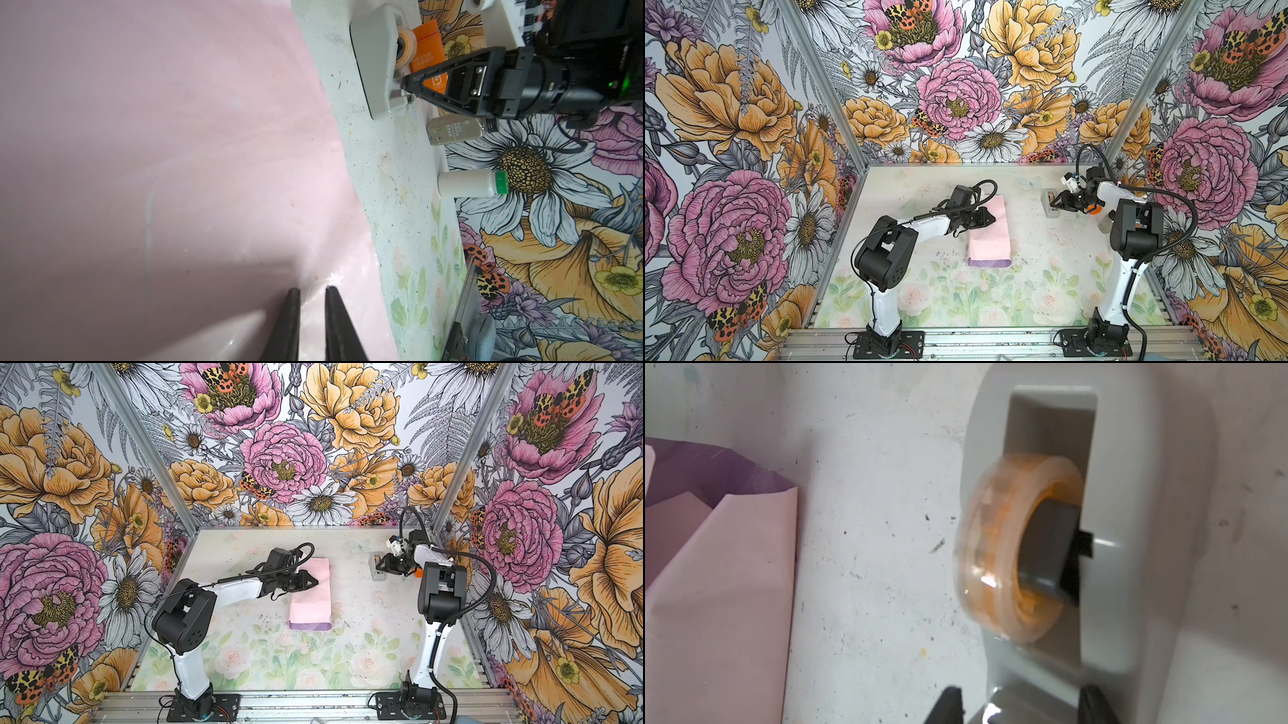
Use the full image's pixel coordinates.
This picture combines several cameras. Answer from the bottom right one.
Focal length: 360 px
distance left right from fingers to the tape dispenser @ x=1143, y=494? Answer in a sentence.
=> It's 1.0 inches to the right.
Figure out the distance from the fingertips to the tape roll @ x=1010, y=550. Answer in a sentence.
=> That's about 1.8 inches.
